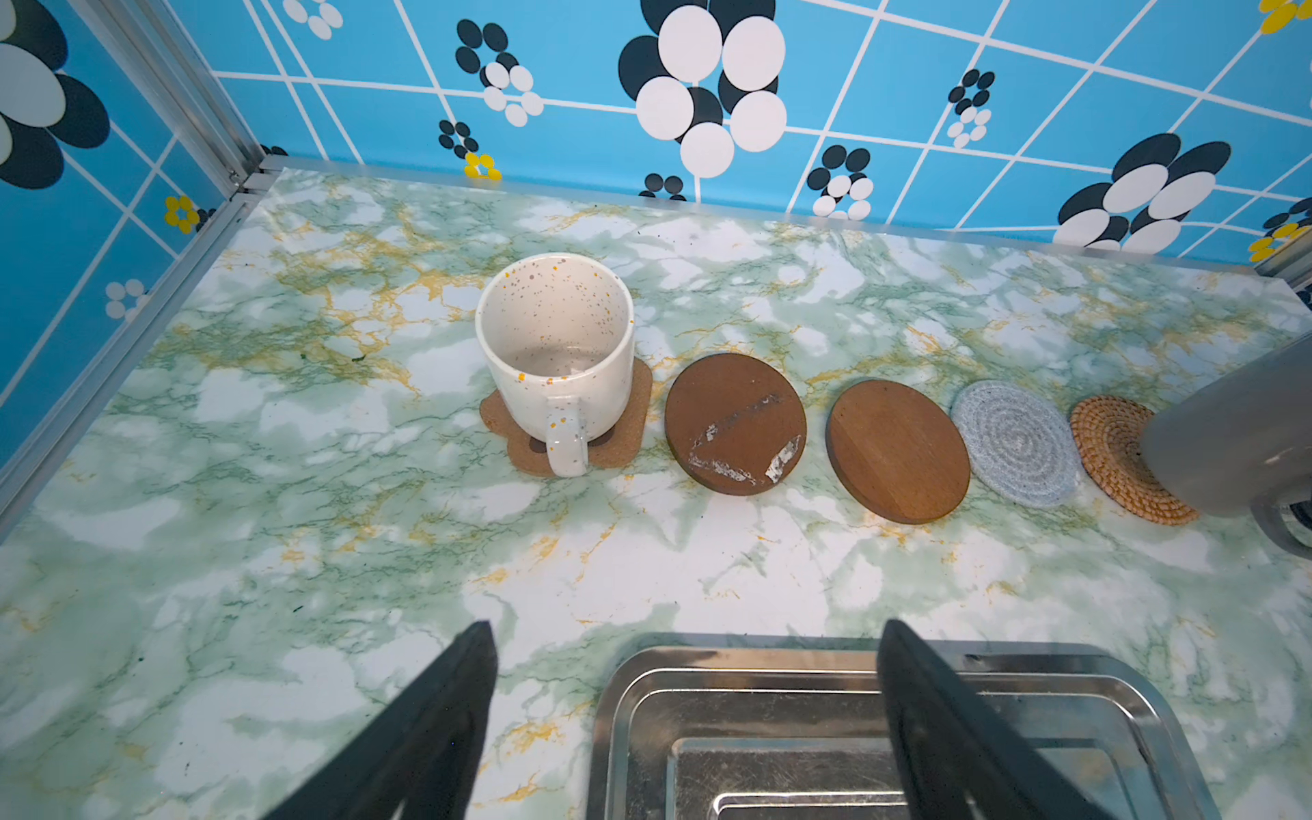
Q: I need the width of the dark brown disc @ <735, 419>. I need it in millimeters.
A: 108 millimeters.
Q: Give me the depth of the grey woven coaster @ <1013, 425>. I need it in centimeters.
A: 38.0 centimeters.
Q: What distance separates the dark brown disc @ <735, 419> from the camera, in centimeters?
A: 34.8 centimeters.
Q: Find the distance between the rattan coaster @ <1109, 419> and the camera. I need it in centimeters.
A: 39.7 centimeters.
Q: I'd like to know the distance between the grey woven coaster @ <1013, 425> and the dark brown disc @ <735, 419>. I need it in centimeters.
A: 23.4 centimeters.
